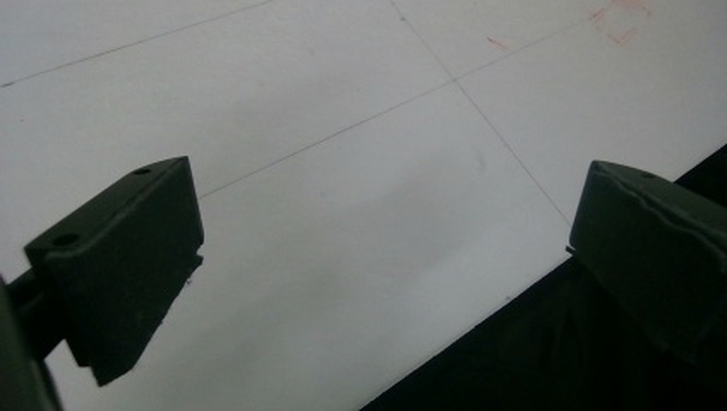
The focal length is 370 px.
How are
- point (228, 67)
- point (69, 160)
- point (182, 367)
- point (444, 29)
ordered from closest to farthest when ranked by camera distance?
1. point (182, 367)
2. point (69, 160)
3. point (228, 67)
4. point (444, 29)

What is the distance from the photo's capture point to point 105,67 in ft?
0.583

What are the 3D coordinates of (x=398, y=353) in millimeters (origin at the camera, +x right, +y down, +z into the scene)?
(14, 59, 149)

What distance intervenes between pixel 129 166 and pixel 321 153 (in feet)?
0.276

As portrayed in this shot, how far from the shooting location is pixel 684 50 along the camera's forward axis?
24.1cm

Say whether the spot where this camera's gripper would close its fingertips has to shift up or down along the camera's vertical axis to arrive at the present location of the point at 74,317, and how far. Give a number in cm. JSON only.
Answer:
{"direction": "down", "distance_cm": 2.2}

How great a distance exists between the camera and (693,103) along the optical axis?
225 mm

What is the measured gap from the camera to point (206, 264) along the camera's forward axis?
152 mm

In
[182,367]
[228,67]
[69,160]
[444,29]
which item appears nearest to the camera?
[182,367]

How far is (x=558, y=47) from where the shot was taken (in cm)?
22.6

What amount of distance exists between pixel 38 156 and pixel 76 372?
3.74 inches

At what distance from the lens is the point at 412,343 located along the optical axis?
0.152 metres

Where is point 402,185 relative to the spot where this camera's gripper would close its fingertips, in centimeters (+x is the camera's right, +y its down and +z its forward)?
(1.3, -0.5, 6.9)

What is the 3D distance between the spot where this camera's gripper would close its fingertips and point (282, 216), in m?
0.069

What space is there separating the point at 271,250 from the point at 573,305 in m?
0.135

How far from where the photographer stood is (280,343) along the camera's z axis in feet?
0.474

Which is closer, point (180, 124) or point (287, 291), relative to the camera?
point (287, 291)

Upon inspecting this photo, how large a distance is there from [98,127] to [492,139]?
0.189m

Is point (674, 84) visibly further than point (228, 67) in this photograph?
Yes

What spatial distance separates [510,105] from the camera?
8.04 inches

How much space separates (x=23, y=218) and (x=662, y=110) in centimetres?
32.8

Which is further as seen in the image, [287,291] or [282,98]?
[282,98]

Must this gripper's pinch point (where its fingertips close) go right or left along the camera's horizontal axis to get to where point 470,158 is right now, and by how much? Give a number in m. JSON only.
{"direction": "right", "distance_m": 0.049}

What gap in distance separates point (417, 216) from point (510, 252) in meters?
0.046

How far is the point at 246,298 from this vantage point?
149 mm

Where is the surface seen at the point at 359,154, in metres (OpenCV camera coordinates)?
(-0.002, -0.025, 0.180)

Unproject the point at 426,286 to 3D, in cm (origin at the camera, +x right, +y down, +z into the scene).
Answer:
(2.7, 3.5, 16.1)
